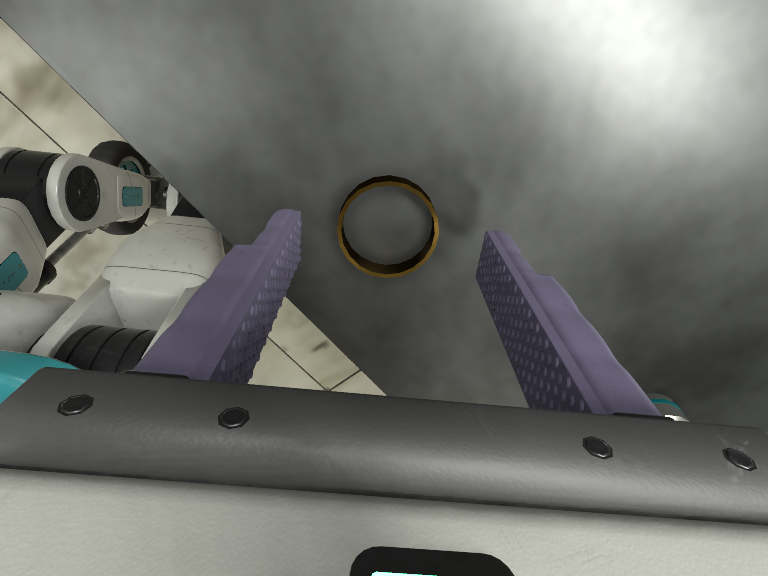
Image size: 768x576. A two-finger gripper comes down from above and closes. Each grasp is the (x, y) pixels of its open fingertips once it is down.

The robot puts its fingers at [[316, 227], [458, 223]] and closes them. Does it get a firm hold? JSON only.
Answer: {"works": true}

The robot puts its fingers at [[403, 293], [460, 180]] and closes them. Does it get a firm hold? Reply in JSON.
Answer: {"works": false, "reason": "slips"}

